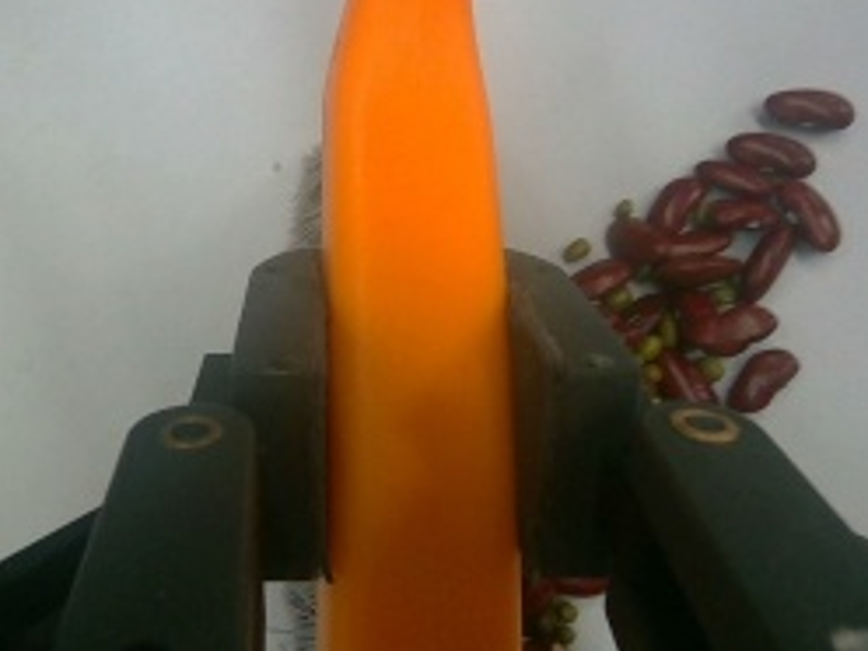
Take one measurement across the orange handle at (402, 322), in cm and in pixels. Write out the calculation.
Physical size ≈ 2.0 cm
Opposite edges: (330, 322), (505, 322)
Apparent size = 505 - 330 = 175 px
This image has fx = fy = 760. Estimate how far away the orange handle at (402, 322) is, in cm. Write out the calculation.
Distance = focal length * physical size / apparent size = 760 * 2.0 / 175 = 8.7 cm
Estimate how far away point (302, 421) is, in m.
0.08
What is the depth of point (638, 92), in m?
0.16
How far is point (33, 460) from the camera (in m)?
0.16
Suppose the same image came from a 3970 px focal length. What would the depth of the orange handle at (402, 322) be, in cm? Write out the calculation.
Distance = focal length * physical size / apparent size = 3970 * 2.0 / 175 = 45.4 cm
